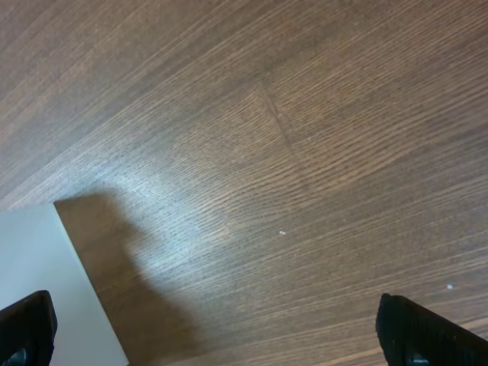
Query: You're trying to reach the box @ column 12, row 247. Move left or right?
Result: left
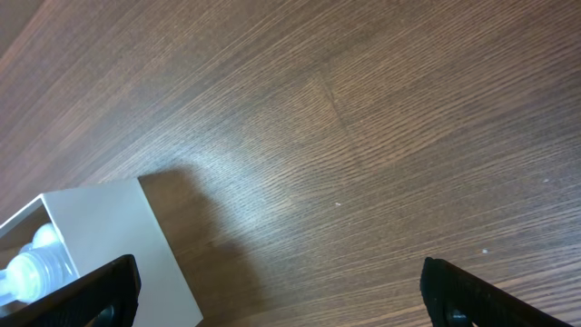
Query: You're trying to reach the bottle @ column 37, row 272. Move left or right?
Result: left
